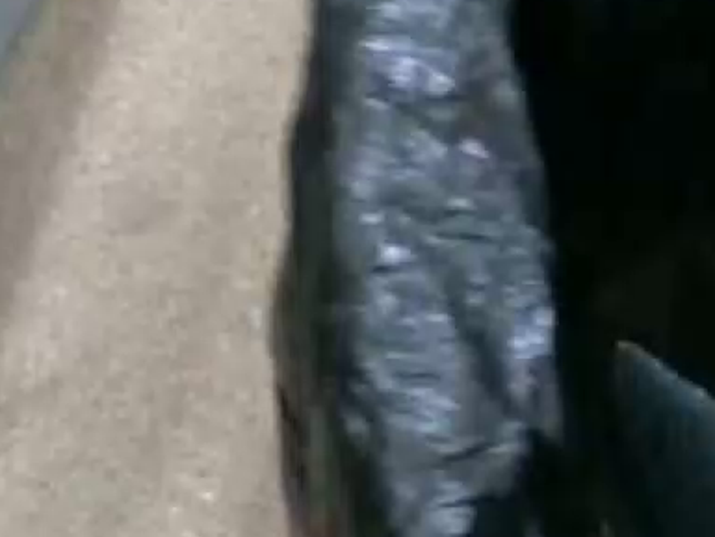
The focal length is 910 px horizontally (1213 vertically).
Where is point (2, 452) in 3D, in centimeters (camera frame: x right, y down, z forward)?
(-16.4, 6.3, 39.6)

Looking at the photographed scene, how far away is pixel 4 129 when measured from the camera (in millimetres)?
464

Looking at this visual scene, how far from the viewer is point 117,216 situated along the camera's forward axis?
447 mm

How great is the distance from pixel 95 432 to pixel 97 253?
7.3cm

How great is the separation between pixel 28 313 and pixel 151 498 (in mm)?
98

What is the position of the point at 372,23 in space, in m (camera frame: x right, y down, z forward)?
(0.001, -0.023, 0.121)

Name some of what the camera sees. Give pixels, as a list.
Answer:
- bag-covered wall (431, 448)

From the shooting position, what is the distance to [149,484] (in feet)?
1.289

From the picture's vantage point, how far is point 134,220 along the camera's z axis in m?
0.447

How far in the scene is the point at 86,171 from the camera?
1.498 feet

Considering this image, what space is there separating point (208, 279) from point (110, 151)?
80mm

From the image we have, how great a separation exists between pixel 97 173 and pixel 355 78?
1.199 ft

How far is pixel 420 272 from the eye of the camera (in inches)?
4.35

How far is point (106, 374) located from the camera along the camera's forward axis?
0.413 m

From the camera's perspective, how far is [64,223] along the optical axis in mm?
444
